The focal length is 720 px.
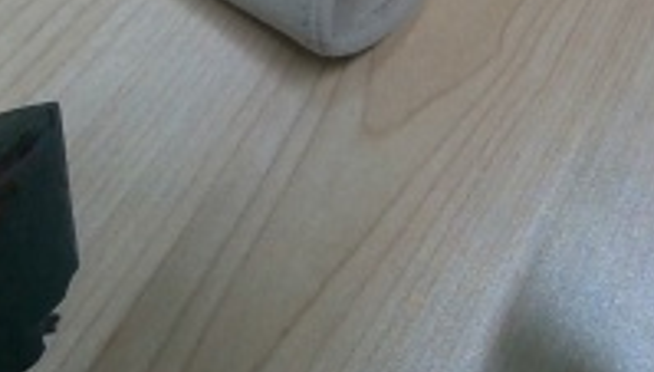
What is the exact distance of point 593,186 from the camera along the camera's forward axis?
0.423 ft

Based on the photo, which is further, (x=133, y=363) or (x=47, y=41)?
(x=47, y=41)

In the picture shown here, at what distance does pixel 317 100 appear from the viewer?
131mm

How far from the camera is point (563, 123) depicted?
5.27 inches

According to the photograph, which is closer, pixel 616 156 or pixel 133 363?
pixel 133 363

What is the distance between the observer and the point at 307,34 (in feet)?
0.424

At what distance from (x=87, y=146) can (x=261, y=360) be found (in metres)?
0.047

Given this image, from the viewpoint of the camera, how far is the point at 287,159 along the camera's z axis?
4.95 inches

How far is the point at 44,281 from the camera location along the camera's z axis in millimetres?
81

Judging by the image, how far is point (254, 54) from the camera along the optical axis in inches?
5.28

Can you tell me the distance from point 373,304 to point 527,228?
0.101 feet

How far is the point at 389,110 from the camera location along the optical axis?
13.2 cm

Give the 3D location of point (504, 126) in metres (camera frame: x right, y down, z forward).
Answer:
(0.033, -0.011, 0.132)

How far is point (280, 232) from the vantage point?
0.120 m

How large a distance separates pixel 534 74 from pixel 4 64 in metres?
0.099

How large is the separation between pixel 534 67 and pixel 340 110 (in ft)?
0.133

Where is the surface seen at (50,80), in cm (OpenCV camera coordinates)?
(-5.0, -1.9, 12.8)

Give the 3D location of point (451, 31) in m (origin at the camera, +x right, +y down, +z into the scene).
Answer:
(0.025, -0.031, 0.141)

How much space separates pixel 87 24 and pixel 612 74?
103 mm

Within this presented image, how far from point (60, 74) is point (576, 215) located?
0.314 ft
